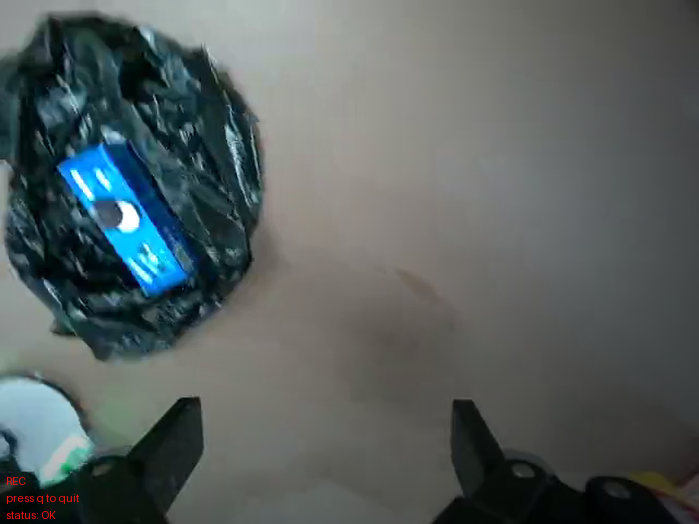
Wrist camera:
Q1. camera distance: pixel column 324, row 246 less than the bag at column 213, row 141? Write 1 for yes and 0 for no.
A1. 0

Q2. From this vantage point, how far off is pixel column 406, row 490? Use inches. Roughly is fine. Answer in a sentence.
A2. Measured from the camera, pixel column 406, row 490 is 29 in away.

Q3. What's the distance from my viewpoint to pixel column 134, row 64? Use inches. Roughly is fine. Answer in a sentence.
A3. From the look of it, pixel column 134, row 64 is 16 in from the camera.

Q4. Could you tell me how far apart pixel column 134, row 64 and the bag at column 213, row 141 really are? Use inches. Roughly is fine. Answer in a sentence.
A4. Pixel column 134, row 64 and the bag at column 213, row 141 sit about 4 in from each other.

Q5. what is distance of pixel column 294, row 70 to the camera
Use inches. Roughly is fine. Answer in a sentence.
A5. Pixel column 294, row 70 has a depth from the camera of 19 in.

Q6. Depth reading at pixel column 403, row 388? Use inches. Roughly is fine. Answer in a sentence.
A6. The estimated depth of pixel column 403, row 388 from the camera is 26 in.

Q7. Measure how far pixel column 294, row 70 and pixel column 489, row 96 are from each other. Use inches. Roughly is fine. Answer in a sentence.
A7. The Euclidean distance from pixel column 294, row 70 to pixel column 489, row 96 measures 9 in.

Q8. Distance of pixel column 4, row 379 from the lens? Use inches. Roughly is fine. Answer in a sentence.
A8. Seen from the camera, pixel column 4, row 379 lies at a depth of 24 in.

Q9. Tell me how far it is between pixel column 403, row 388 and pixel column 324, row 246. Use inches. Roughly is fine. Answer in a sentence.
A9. The 3D distance between pixel column 403, row 388 and pixel column 324, row 246 comes to 10 in.

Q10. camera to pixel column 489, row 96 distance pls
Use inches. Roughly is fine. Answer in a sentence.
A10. The picture puts pixel column 489, row 96 at a depth of 20 in.

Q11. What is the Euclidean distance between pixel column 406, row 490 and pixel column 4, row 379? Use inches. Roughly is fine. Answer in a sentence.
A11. Measured point to point, pixel column 406, row 490 and pixel column 4, row 379 are 26 in apart.

